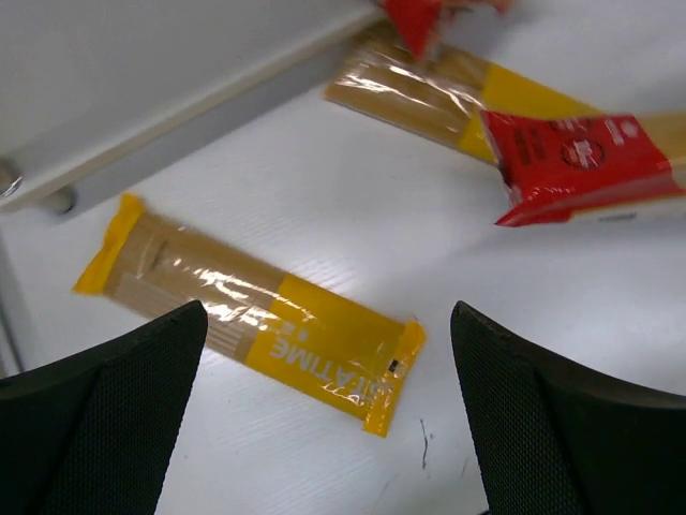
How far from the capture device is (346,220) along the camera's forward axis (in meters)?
0.37

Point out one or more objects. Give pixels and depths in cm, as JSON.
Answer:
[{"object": "yellow pack", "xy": [236, 295], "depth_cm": 33.7}]

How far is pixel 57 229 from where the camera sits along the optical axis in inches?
14.27

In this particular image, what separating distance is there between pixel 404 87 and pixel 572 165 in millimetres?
189

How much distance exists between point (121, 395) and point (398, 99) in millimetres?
334

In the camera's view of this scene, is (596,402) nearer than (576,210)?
Yes

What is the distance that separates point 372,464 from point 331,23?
353 mm

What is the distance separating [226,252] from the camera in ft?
1.13

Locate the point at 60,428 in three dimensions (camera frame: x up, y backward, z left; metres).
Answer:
(-0.030, -0.074, 0.051)

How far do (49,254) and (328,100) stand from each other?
27.9cm

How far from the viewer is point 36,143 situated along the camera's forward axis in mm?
301

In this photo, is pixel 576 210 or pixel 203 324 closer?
pixel 203 324

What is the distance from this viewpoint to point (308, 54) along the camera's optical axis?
32.7cm

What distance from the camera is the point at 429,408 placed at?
0.35 meters

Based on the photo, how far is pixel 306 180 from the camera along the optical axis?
37.4cm

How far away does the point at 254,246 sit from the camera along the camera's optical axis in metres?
0.36

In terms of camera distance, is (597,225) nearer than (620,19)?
Yes

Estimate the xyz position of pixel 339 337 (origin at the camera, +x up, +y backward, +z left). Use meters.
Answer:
(-0.060, -0.336, 0.003)
